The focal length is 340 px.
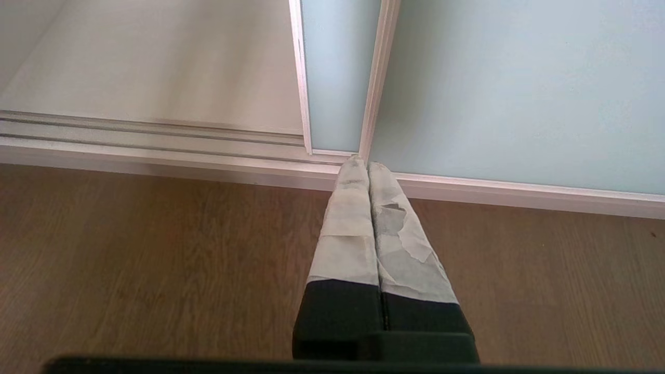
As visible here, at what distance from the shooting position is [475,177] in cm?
72.3

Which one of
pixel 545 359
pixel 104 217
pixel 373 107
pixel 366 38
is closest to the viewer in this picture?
pixel 366 38

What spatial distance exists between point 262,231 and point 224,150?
202 millimetres

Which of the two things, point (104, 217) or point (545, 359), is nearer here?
point (545, 359)

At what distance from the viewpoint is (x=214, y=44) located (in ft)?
2.94

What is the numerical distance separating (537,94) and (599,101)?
0.317ft

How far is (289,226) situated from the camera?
767mm

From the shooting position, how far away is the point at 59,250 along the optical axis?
2.366ft

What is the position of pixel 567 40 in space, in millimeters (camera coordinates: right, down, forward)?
(276, -176, 401)

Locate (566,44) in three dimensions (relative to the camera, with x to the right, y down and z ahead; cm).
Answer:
(27.8, -17.4, 40.5)

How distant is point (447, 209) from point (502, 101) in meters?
0.36

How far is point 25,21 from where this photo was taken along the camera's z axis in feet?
2.79

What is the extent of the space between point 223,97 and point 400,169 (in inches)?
18.27

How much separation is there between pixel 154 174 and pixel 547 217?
3.129 feet

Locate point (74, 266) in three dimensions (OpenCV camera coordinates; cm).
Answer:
(-55.7, 16.8, 70.8)

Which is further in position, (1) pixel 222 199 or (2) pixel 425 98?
(1) pixel 222 199

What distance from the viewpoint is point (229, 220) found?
76.7 cm

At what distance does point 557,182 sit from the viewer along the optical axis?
0.71 metres

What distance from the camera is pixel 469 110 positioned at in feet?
1.73

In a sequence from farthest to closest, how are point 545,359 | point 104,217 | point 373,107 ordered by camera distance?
point 104,217 > point 545,359 > point 373,107

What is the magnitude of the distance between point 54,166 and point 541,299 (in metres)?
1.17

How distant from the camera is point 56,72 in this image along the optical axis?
83.8cm
